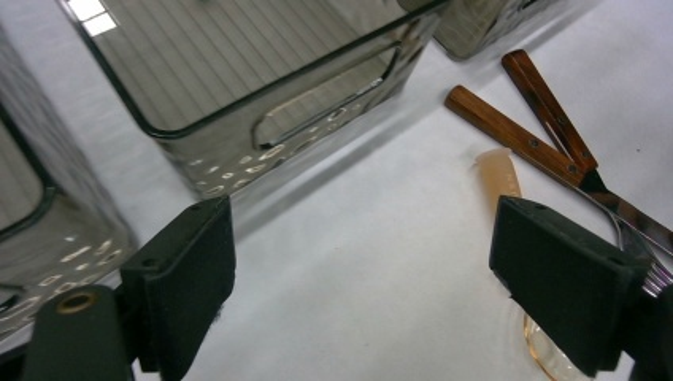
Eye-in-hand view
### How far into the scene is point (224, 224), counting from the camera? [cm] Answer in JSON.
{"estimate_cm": 9.2}

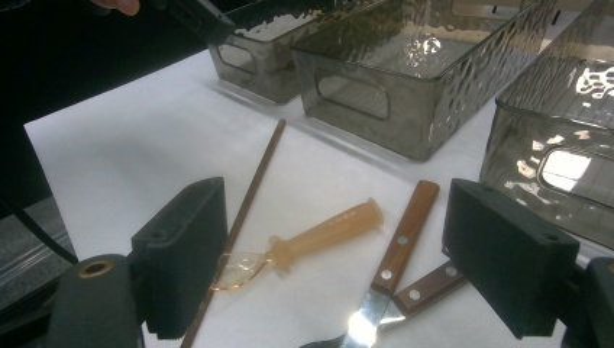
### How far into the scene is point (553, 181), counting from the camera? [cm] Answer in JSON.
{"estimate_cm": 18.5}

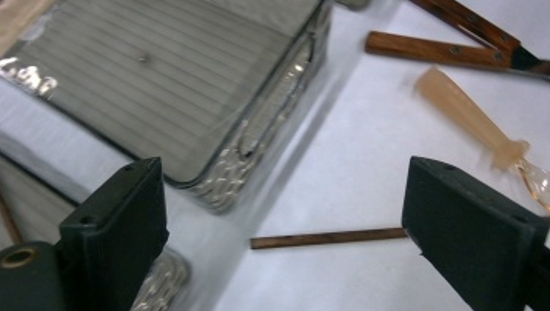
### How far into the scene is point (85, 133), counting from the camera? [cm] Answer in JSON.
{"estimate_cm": 24.9}

